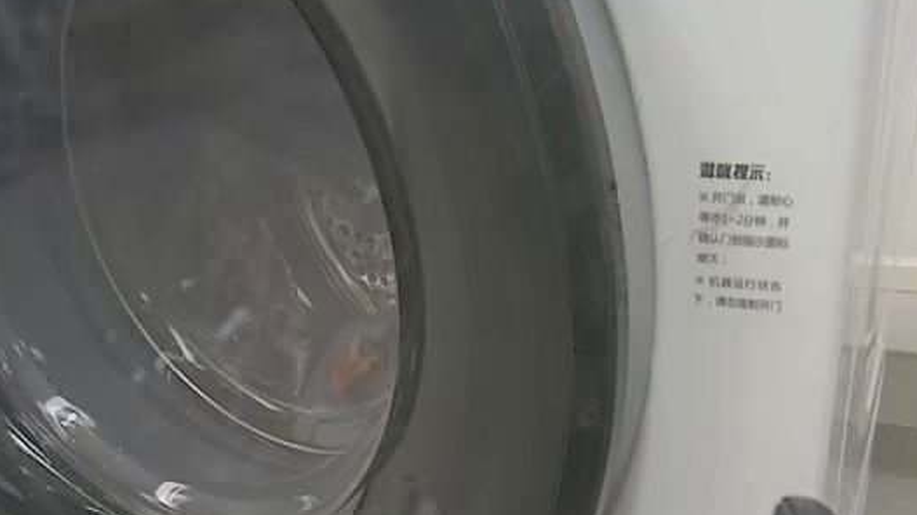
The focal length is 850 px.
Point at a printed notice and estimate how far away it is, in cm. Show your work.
Pixel: (742, 230)
Edge pixels: (743, 162), (743, 315)
Size in the image = 315 − 162 = 153 px
Actual size ≈ 4.7 cm
Depth = focal length × actual size ÷ size in the image = 850 × 4.7 ÷ 153 = 26.1 cm
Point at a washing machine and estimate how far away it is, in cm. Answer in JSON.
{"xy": [441, 247], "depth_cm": 25.8}
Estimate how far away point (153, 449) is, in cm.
42.8
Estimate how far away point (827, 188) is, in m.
0.245
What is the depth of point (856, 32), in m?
0.229
